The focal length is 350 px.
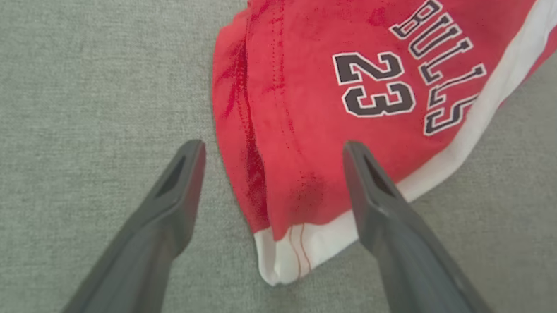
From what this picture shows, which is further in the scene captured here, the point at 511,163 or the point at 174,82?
the point at 511,163

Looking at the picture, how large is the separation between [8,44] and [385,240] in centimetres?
17.3

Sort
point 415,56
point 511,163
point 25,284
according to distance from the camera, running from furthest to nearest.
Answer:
1. point 511,163
2. point 415,56
3. point 25,284

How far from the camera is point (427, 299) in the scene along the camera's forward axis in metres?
0.068

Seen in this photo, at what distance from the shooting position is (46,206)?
0.118 metres

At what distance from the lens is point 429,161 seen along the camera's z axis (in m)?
0.158

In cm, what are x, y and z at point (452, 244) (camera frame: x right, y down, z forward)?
(7.8, 4.0, 15.8)

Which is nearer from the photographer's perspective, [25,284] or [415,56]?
[25,284]

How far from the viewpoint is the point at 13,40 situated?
14.4 centimetres

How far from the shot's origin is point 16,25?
0.148 meters

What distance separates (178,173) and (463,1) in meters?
0.138

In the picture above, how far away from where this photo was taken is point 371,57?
0.560 ft

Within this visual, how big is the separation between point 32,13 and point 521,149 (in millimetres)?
266

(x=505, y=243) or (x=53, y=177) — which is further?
(x=505, y=243)

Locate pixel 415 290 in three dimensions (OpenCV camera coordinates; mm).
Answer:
(27, 27, 70)

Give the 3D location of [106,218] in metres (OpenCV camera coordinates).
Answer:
(-0.063, 0.023, 0.122)

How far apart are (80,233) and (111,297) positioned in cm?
6.9

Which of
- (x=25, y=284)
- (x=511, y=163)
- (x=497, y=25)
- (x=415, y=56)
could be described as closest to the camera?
(x=25, y=284)

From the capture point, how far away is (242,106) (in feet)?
0.503

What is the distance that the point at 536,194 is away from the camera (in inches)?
7.21

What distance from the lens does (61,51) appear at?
0.147m

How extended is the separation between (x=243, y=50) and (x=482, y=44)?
0.104 meters

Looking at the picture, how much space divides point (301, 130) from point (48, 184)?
0.101 meters
